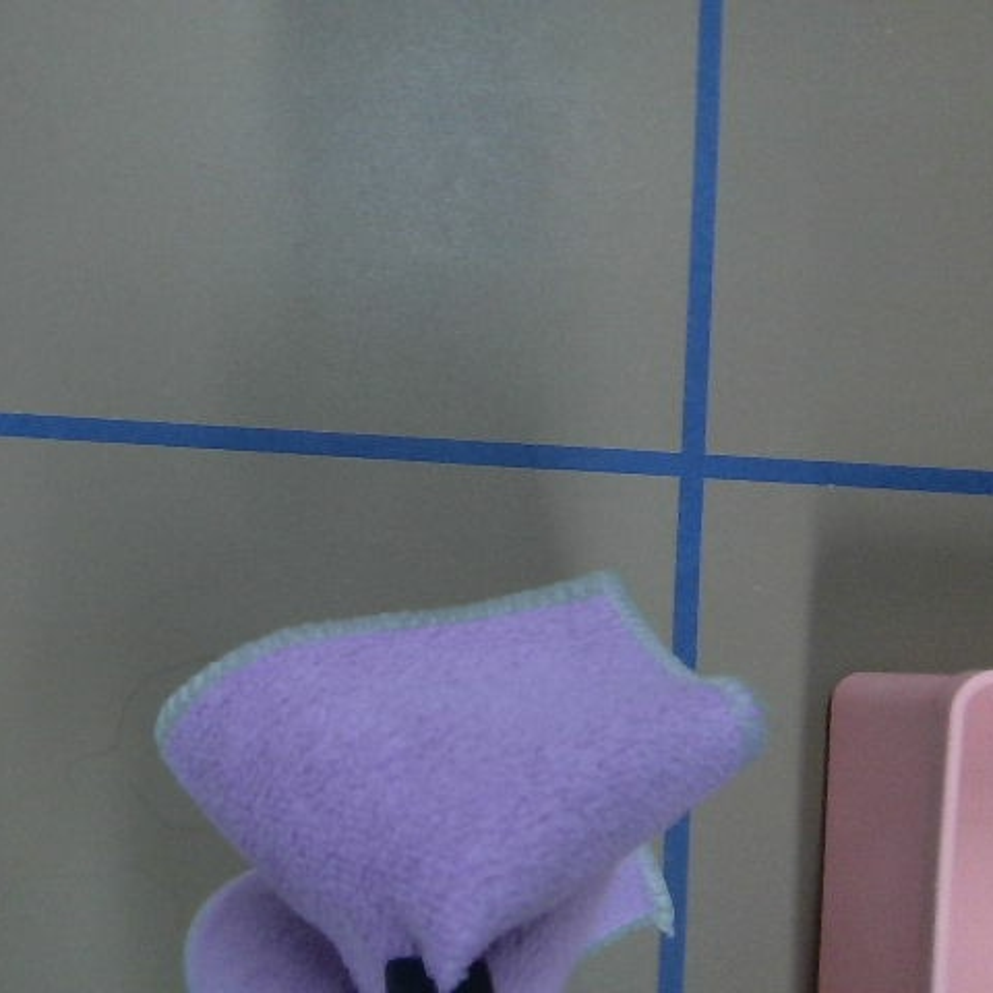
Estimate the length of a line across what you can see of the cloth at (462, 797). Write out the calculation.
True size ~ 10.3 cm
Edges: (217, 827), (742, 763)
Size in pixels = sqrt((742 - 217)**2 + (827 - 763)**2) = 529 px
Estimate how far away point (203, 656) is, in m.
0.398
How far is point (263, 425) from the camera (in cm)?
40.7
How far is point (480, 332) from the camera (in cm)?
40.7
